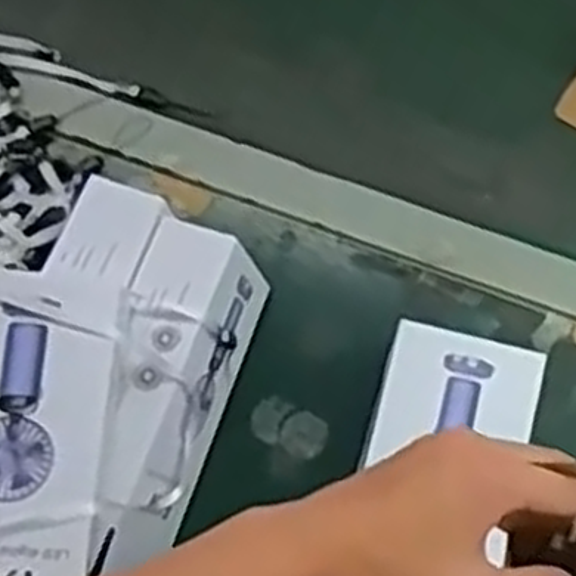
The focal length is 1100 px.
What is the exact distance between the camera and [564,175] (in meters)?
0.784

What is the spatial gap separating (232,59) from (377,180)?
14.6cm

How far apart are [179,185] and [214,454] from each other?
20.1 cm

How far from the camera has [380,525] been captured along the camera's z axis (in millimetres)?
436

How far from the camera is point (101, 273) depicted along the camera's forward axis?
68.6 cm

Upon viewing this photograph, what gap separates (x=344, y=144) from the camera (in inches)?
32.44

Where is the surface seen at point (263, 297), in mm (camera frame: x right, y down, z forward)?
(-16, 7, 763)

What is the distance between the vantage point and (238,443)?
74.1 centimetres

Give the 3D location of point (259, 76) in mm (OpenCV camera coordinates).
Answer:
(-21, -160, 840)

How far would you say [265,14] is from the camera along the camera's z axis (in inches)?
33.47

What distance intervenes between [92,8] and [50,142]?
0.386ft

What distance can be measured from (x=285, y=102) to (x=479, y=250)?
18.8 cm

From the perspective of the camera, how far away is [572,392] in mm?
742

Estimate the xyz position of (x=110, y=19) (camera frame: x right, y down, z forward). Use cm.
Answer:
(-13.4, -20.3, 85.5)

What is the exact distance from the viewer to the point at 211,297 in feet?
2.240

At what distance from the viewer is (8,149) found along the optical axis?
0.799m
